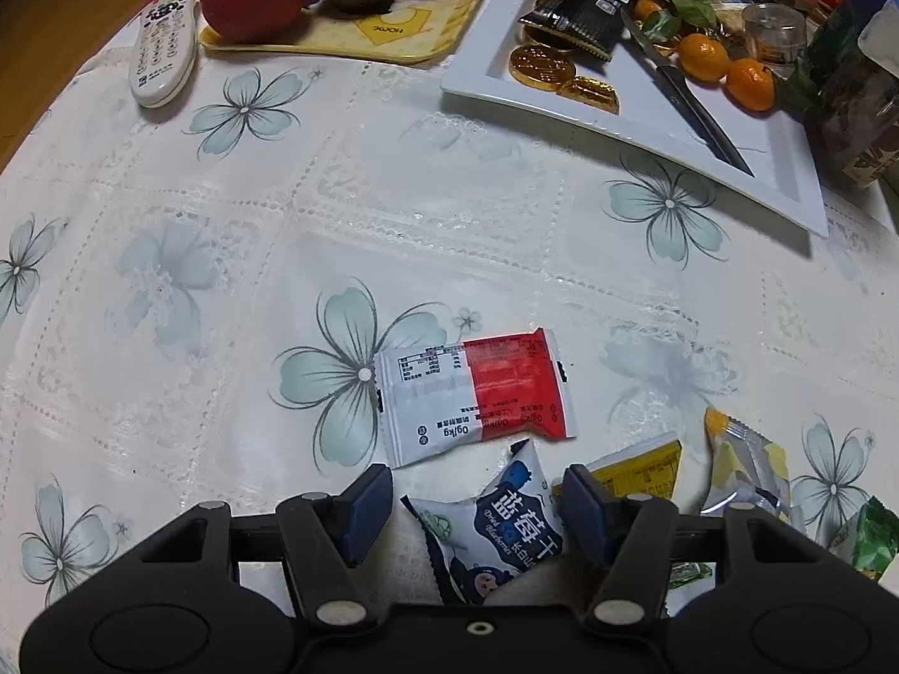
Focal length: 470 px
If the blue-and-white dried blueberry packet at (501, 534) were knocked directly away from the remote, would it slide toward the right or left edge of the picture?
=> right
Always grabbing the leftmost remaining item in view, which of the blue-and-white dried blueberry packet at (501, 534) or the remote gets picked second?
=> the blue-and-white dried blueberry packet
